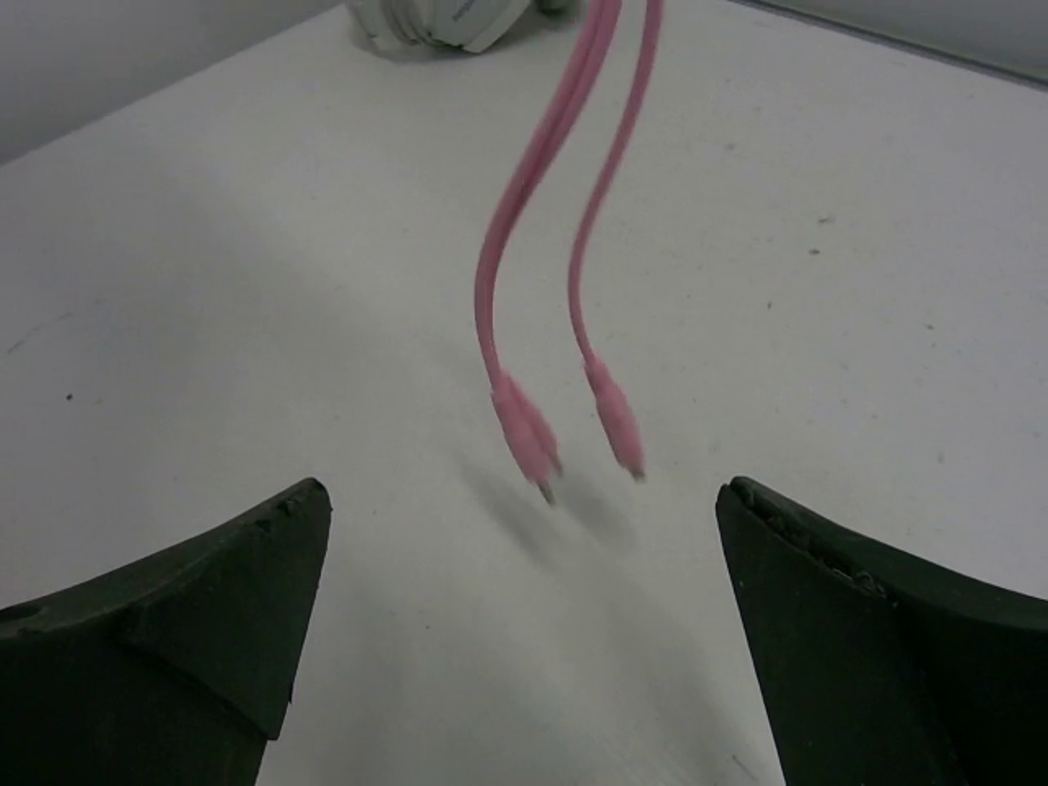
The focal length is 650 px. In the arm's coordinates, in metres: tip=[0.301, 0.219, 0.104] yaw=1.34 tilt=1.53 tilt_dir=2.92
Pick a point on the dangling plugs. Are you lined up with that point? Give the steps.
Dangling plugs: pixel (528, 439)
Going straight down, the gripper lands at: (573, 655)
Error right in the picture: about -0.016 m
Error up in the picture: about 0.095 m
Picture right, in the arm's axes = (cos(yaw), sin(yaw)) = (cos(1.34), sin(1.34)) = (0.229, 0.973)
Picture up, in the arm's axes = (-sin(yaw), cos(yaw)) = (-0.973, 0.229)
Move = error right * picture right + error up * picture up = -0.016 * (0.229, 0.973) + 0.095 * (-0.973, 0.229) = (-0.096, 0.006) m
Goal = tip + move = (0.301, 0.219) + (-0.096, 0.006) = (0.205, 0.225) m
Length of the move = sqrt((-0.096)^2 + 0.006^2) = 0.096 m
Lined up (within 0.02 m)? 0.096 >= 0.02, so no
